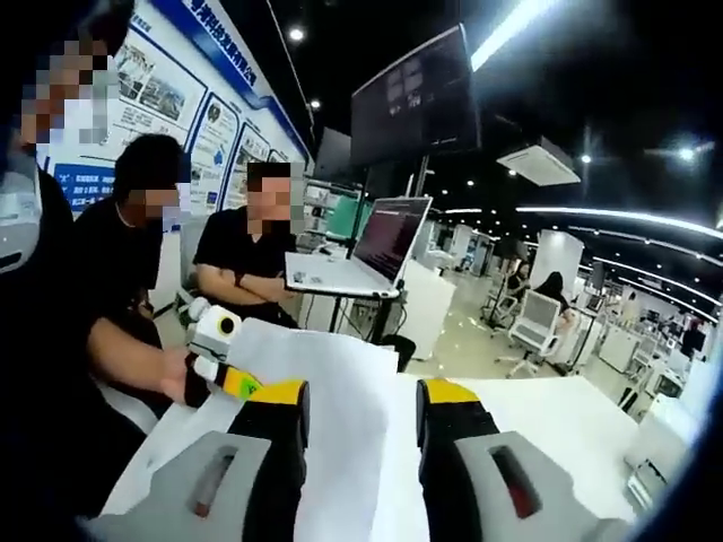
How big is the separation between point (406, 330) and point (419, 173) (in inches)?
62.45

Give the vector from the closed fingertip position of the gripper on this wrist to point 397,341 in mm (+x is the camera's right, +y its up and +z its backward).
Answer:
(253, -458, -1618)

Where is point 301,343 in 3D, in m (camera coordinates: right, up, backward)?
(-0.059, -0.068, -0.219)

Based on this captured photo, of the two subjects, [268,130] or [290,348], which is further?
[268,130]

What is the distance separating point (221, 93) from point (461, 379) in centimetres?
244.8

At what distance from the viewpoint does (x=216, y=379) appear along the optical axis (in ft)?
0.653

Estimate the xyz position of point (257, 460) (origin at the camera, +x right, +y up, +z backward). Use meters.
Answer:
(-0.029, -0.051, -0.045)

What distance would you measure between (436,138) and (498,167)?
13.106ft

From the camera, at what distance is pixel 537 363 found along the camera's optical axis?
2.530m

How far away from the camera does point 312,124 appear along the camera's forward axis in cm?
386.9

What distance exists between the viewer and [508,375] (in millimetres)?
2161

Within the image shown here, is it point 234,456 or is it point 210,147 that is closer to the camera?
point 234,456

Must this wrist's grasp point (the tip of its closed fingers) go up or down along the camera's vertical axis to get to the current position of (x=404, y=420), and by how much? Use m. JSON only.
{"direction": "down", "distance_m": 0.190}

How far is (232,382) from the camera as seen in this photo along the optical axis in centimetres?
19.9

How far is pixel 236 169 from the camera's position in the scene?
7.089 ft

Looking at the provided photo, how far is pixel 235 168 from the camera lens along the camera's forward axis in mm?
2127

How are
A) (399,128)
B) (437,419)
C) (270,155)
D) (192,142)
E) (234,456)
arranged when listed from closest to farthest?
(234,456)
(437,419)
(399,128)
(192,142)
(270,155)

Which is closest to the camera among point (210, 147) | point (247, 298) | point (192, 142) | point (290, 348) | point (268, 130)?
point (290, 348)

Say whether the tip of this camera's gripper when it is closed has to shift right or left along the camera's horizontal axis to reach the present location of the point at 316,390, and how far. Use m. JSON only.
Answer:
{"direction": "left", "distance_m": 0.051}

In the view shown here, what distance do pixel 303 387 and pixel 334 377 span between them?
0.333 feet

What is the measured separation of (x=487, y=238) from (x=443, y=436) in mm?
5804

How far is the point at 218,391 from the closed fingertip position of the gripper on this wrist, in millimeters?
222

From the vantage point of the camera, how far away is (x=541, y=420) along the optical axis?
34.5 cm

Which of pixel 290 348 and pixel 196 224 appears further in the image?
pixel 196 224

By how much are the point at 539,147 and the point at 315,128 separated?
3911 millimetres

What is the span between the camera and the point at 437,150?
48.8 cm

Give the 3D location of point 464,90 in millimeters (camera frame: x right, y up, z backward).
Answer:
(220, 393, -361)
